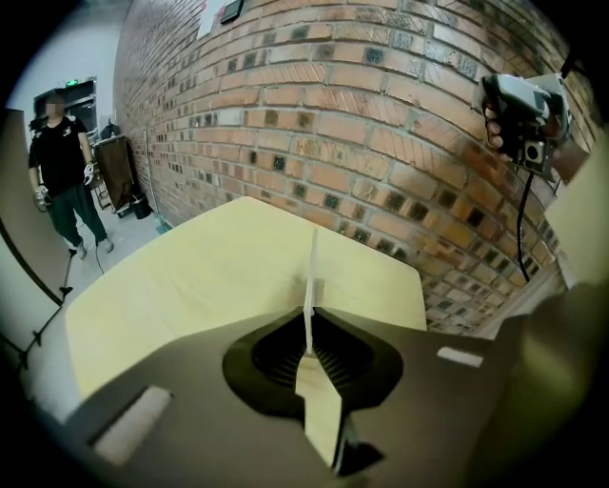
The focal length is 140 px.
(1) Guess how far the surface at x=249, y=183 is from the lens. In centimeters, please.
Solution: 45.6 centimeters.
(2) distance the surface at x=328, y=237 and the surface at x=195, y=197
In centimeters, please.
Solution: 75.5 centimeters.
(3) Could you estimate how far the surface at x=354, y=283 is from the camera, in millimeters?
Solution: 282 millimeters.
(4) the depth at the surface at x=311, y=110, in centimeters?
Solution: 26.7 centimeters.
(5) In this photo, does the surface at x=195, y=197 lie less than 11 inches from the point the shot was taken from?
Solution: No.
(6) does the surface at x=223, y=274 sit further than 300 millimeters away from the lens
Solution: No.
